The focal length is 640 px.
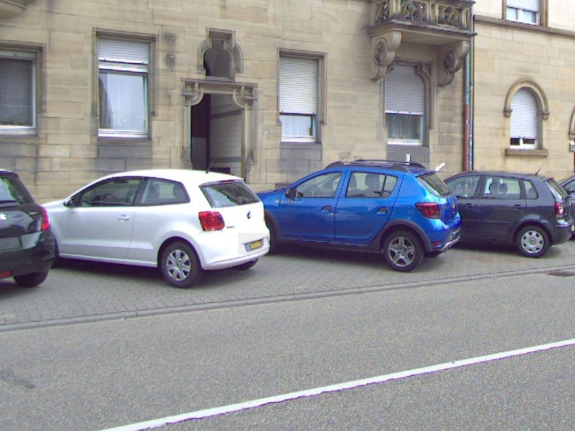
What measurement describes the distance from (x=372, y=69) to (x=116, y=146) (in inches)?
262

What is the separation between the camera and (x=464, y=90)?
58.5 ft

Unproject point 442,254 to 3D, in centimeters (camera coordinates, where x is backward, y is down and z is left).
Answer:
(-1101, 65, -270)

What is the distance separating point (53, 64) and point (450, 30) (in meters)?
9.59

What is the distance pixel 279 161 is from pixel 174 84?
3019 millimetres

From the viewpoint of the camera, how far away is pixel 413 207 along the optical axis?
383 inches

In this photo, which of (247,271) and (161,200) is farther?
(247,271)

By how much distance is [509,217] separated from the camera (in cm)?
1150

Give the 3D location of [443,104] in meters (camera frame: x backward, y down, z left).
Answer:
(-17.63, -3.00, -4.41)

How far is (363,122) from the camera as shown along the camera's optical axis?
54.0 feet

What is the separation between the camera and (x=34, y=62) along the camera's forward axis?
1306 cm

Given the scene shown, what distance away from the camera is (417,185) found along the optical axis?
387 inches

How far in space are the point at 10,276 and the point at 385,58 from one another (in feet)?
34.6

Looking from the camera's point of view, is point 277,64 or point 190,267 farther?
point 277,64

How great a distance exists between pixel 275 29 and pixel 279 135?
2450 mm

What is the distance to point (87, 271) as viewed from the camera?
925 centimetres

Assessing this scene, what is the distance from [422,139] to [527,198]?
6507 mm

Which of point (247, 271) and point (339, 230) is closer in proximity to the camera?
point (247, 271)

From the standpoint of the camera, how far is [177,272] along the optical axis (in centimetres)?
857

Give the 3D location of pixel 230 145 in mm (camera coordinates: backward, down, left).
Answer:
(-15985, -1675, 1382)

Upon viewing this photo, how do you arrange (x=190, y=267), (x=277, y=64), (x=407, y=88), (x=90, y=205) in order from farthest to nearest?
(x=407, y=88) → (x=277, y=64) → (x=90, y=205) → (x=190, y=267)

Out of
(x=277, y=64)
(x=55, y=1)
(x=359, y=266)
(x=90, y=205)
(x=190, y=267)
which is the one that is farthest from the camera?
(x=277, y=64)

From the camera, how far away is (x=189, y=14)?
46.8 feet
